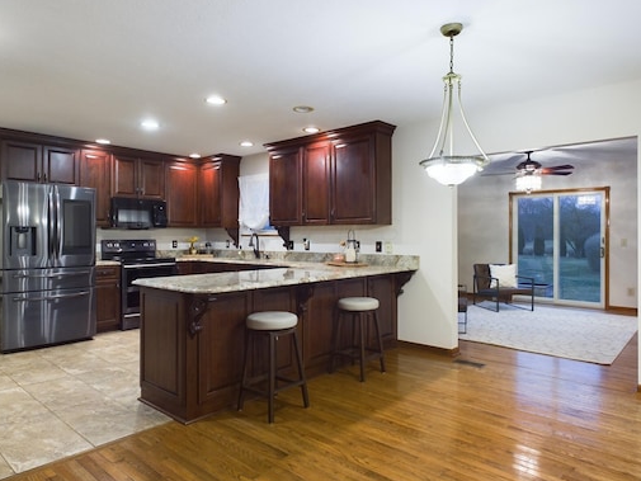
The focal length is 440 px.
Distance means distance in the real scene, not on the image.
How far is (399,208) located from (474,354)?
168cm

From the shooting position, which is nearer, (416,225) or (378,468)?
(378,468)

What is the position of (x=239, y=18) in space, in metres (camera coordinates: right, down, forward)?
(-0.44, -1.20, 2.35)

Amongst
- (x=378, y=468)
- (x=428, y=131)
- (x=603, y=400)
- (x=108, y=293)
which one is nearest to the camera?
(x=378, y=468)

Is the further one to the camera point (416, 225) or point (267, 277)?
point (416, 225)

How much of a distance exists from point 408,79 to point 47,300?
4.27m

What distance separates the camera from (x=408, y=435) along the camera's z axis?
2.70m

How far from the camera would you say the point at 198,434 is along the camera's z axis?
2.72 m

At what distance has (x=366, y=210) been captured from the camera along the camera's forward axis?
4.58m

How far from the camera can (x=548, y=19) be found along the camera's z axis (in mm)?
2369

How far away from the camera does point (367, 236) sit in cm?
505

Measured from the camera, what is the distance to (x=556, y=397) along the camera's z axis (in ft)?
11.0

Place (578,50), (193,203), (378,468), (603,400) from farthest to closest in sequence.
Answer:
(193,203) > (603,400) > (578,50) > (378,468)

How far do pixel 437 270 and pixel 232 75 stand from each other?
107 inches

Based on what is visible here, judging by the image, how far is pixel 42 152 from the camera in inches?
198

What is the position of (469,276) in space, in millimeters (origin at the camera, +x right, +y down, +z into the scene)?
(2901, 689, 8630)

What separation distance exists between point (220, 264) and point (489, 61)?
4.06 meters

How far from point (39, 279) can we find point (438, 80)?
14.5ft

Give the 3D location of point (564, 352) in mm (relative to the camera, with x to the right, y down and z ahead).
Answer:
(2526, 1155, 4604)

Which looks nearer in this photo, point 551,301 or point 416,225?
point 416,225

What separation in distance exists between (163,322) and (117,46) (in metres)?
1.82

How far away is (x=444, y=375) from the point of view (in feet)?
12.7

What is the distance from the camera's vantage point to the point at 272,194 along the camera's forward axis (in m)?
5.49
